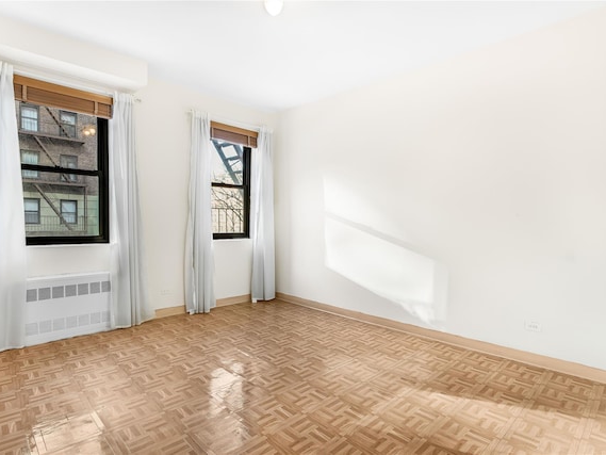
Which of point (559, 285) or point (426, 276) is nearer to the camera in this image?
point (559, 285)

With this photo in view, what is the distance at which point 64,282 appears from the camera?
3498 millimetres

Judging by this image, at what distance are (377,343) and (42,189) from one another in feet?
12.3

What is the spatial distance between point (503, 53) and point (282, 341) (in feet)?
11.3

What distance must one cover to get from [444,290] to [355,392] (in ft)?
5.32

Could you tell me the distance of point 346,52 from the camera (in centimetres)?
346

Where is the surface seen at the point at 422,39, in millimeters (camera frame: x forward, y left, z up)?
(3197, -1101, 1730)

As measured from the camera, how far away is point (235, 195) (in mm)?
5214

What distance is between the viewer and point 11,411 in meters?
2.16

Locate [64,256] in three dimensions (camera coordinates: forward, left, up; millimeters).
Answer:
(3561, 2466, -297)

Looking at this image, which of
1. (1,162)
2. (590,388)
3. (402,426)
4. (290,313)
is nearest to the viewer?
(402,426)

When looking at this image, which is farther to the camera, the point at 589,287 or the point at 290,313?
the point at 290,313

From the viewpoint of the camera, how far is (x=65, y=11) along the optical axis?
282 centimetres

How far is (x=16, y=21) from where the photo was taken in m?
2.96

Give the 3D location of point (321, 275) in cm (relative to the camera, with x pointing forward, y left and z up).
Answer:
(484, -25, -67)

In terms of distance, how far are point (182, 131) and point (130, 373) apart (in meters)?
2.94

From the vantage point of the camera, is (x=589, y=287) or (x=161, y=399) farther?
(x=589, y=287)

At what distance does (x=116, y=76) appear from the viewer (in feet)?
11.6

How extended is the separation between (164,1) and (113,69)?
3.88 ft

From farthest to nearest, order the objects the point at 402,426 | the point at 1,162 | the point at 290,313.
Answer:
the point at 290,313, the point at 1,162, the point at 402,426

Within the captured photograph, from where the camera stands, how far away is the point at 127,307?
12.6ft

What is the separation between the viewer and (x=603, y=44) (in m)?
2.69

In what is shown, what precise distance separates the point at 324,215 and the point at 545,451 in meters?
3.38
